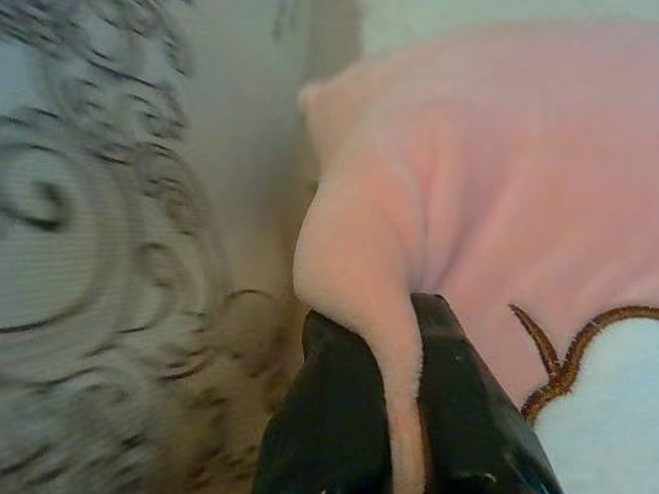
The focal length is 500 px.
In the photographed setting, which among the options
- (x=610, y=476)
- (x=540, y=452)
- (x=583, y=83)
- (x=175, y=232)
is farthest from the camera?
(x=175, y=232)

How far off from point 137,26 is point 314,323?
0.151 metres

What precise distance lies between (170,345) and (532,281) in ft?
0.323

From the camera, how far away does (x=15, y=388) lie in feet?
0.322

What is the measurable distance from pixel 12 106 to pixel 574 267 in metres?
0.135

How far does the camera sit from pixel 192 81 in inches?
7.93

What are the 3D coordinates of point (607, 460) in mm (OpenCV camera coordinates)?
(50, 38, 86)

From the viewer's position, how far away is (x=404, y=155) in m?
0.104

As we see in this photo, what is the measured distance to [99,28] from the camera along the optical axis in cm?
16.1

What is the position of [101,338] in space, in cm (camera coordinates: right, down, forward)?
(-5.5, 2.2, 12.1)

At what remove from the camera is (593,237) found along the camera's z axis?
0.363 feet

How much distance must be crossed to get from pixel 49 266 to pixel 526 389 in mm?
107

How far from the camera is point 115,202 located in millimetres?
141

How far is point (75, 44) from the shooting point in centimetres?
14.9

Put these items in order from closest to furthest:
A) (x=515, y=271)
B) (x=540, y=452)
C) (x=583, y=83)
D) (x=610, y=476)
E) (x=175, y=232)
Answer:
(x=540, y=452), (x=610, y=476), (x=515, y=271), (x=583, y=83), (x=175, y=232)

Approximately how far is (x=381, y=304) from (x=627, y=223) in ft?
0.245

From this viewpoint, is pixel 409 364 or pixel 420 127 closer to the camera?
pixel 409 364

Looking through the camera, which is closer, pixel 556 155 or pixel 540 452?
pixel 540 452

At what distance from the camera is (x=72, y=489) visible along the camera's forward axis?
0.333ft

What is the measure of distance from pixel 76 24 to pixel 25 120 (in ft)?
0.152

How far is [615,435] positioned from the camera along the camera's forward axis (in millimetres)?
88

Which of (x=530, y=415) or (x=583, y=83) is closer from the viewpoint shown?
(x=530, y=415)

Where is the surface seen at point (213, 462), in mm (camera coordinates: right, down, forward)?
(-34, 63, 144)
